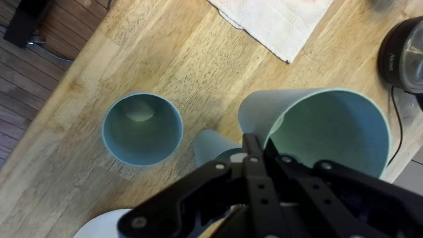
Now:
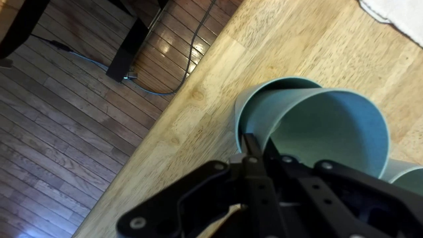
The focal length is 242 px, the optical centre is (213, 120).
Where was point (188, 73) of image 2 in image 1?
hidden
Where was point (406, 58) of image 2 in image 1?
[257, 57]
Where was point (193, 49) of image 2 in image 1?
hidden
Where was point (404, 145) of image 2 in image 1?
hidden
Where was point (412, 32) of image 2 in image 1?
[261, 37]
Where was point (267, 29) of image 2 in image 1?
[139, 29]
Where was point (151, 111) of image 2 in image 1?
hidden
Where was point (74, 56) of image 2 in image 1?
out of view
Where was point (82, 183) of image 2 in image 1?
out of view
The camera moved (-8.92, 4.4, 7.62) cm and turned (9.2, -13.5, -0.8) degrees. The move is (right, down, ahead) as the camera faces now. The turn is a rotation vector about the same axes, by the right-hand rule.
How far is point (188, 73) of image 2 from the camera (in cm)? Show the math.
Match in image 1: hidden, so can't triangulate
Depth ≈ 123.8 cm
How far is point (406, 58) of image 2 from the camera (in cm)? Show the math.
Match in image 1: (257, 57)
Lens distortion: small
Corrected for the turn = (257, 57) rotated by (-9.2, 13.5, 0.8) degrees = (318, 95)
Parallax in x = 318 − 406 = -88 px
Pixels from centre = 318 − 213 = 105 px
Depth = (focal length × move right − pixels from centre × move ahead) ÷ parallax = (242 × (-8.92) − 105 × 7.62) ÷ (-88) = (-2158.64 − 800.1) ÷ (-88) = -2958.74 ÷ (-88) = 33.6 cm
